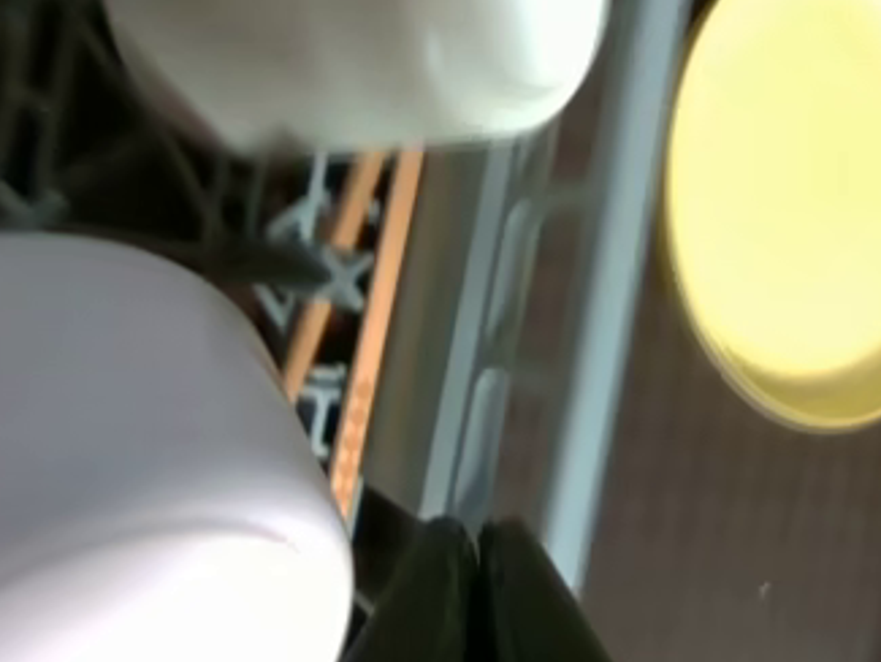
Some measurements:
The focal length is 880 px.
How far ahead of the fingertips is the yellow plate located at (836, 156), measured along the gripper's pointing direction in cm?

around 26.2 cm

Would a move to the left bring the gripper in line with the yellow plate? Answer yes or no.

no

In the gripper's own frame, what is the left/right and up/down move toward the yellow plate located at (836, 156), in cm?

right: 14.8 cm, down: 4.8 cm

